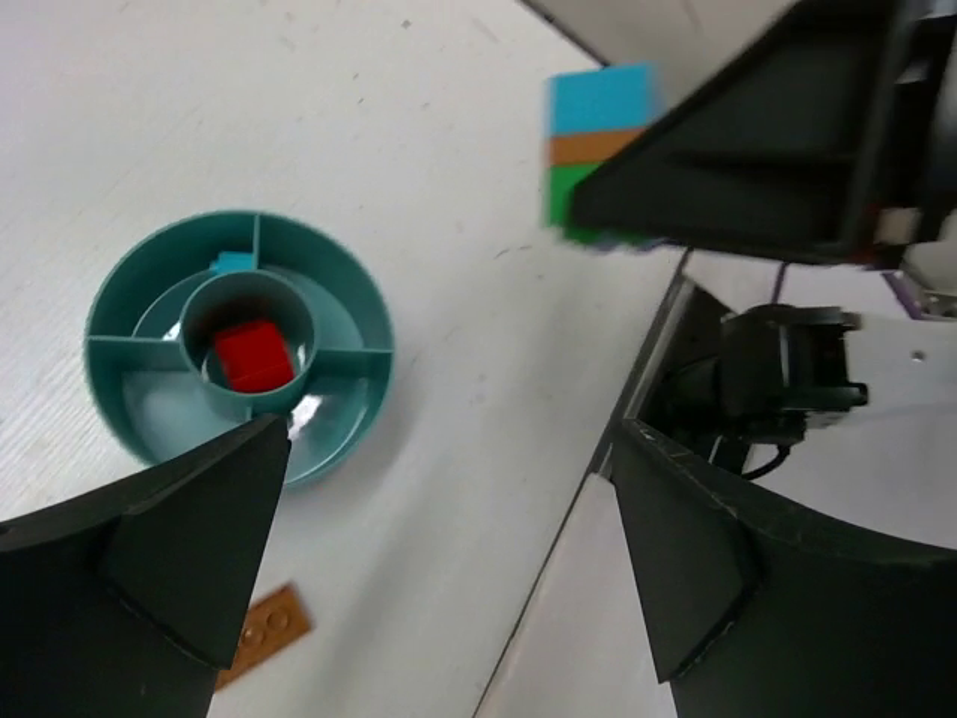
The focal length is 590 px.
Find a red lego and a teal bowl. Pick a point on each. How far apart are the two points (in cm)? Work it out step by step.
Red lego: pixel (250, 350), depth ≈ 30.7 cm
Teal bowl: pixel (151, 370), depth ≈ 33.5 cm
Gap across the image ≈ 6.8 cm
Depth gap = 33.5 - 30.7 = 2.8 cm
Total distance = √(gap across the image² + depth gap²) = √(6.8² + 2.8²) = 7.4 cm
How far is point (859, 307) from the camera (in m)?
0.587
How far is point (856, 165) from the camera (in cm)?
14.0
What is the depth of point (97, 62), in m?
0.397
